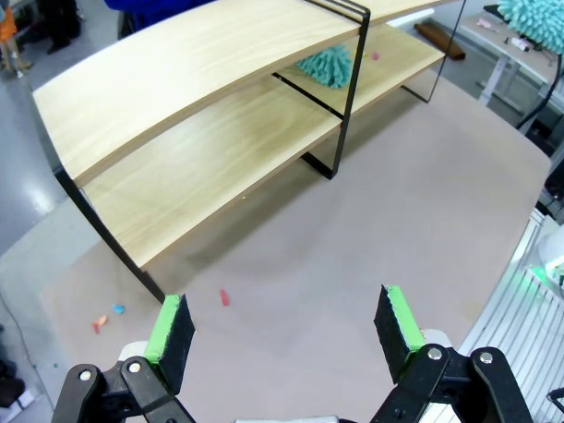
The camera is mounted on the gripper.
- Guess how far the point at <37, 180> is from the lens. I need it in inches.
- 63.0 inches
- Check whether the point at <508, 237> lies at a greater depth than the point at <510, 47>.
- no
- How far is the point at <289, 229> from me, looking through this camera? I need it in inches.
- 24.2 inches
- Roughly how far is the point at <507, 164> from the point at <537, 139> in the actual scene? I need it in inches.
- 64.1 inches
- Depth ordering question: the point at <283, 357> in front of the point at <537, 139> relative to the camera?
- yes
